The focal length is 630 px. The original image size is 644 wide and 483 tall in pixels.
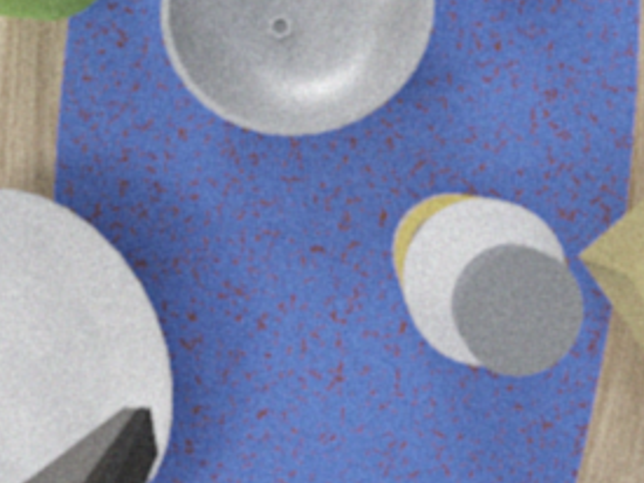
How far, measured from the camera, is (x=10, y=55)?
0.28 meters

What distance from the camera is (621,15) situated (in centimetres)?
25.2

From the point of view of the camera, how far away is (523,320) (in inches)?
5.42

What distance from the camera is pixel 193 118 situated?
27.0cm

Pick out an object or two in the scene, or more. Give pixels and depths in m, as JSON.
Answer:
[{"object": "plate", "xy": [10, 341], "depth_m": 0.283}, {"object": "bottle", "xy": [495, 291], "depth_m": 0.138}, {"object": "nut", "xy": [275, 22], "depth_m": 0.256}]

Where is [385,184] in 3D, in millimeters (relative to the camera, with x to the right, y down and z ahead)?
(27, -25, 267)

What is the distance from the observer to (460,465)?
10.91 inches

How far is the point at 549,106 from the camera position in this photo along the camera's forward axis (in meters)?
0.26

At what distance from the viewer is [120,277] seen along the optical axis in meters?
0.26

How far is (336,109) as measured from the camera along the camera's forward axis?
24.7 cm

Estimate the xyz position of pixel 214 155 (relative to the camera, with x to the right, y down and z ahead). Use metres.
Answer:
(-0.047, -0.038, 0.271)
